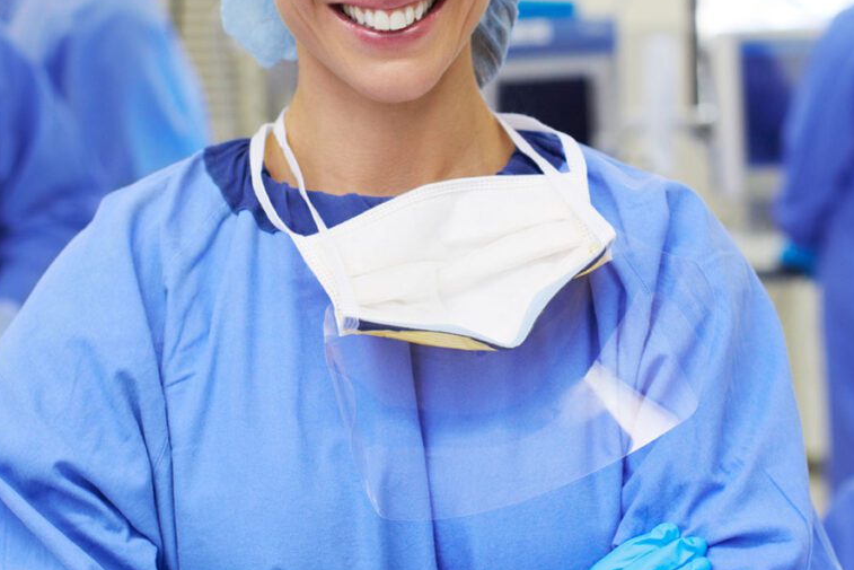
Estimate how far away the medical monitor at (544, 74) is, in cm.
310.0
